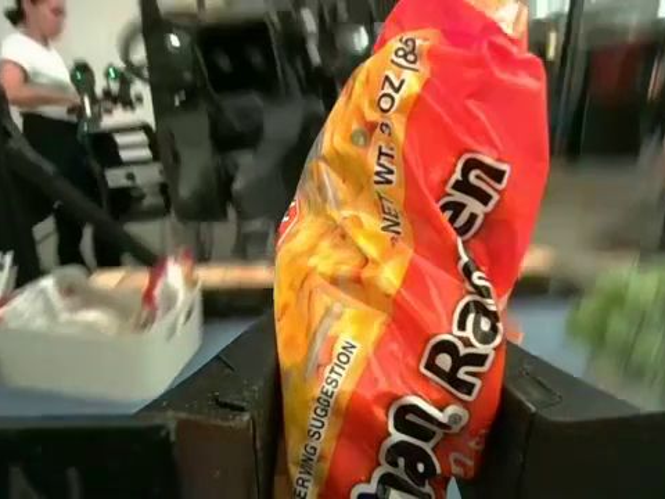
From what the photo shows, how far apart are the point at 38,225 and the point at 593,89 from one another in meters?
4.631

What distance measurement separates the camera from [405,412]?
0.216 feet

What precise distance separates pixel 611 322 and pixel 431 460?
0.356 metres

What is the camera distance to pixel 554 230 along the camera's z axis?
134.81 inches

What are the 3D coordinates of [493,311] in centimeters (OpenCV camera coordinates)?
(2.5, 0.9, 6.9)

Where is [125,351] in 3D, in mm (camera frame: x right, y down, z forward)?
(-186, 91, 402)

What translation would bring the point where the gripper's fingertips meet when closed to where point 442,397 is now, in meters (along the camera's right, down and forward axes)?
(0.007, 0.004, -0.043)

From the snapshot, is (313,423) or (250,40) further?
(250,40)

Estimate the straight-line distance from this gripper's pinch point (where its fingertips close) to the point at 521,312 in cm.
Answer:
53.9

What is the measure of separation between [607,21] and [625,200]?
5.044 feet

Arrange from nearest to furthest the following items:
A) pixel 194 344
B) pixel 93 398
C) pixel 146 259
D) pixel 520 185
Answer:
1. pixel 520 185
2. pixel 93 398
3. pixel 194 344
4. pixel 146 259

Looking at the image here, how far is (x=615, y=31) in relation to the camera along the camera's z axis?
149.00 inches

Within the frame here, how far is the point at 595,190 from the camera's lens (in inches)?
166.30

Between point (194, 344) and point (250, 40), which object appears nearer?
point (250, 40)

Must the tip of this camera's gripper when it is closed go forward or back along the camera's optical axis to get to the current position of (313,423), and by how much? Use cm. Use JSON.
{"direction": "back", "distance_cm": 4.0}

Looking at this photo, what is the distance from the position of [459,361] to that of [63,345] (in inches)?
17.31

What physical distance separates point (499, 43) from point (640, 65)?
4.706 m

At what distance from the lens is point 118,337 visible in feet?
1.301

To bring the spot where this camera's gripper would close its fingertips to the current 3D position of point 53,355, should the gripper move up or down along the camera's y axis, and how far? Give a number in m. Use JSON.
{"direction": "down", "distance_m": 0.082}

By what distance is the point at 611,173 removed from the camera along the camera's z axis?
162.35 inches

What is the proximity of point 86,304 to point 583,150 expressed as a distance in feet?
15.365

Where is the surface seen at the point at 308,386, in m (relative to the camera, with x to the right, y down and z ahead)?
(-0.004, 0.021, 0.070)

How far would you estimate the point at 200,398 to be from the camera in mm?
62

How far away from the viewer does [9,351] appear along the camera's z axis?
1.397 feet

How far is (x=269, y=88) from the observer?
0.244 m

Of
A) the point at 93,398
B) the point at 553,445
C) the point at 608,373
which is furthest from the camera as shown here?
the point at 93,398

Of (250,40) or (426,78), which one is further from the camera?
(250,40)
